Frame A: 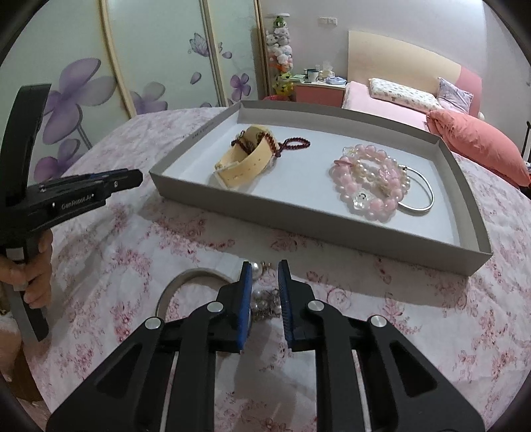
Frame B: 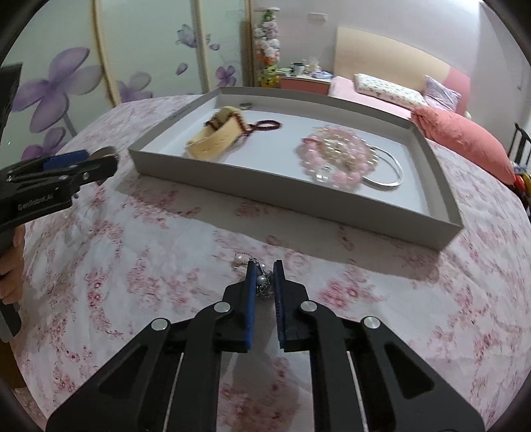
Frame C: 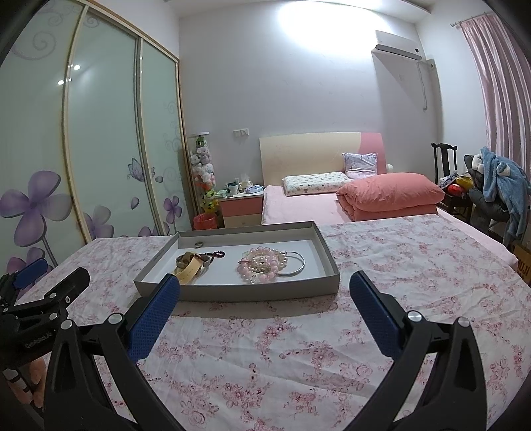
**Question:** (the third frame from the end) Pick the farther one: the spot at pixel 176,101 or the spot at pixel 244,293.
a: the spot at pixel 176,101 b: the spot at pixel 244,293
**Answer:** a

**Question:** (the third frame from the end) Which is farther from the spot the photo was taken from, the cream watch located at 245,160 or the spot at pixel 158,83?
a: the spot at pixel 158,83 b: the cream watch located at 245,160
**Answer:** a

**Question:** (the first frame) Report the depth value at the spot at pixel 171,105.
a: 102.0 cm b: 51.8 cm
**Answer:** a

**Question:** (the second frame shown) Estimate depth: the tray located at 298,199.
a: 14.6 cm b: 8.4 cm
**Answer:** a

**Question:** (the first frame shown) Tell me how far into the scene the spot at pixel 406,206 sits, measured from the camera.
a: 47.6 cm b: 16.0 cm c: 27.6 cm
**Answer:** b

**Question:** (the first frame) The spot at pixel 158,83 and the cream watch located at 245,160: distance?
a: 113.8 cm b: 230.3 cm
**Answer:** a

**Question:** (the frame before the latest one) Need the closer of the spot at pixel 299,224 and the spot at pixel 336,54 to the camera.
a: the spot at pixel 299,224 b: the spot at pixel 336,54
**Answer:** a

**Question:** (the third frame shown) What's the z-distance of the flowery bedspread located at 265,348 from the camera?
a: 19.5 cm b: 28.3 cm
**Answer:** a

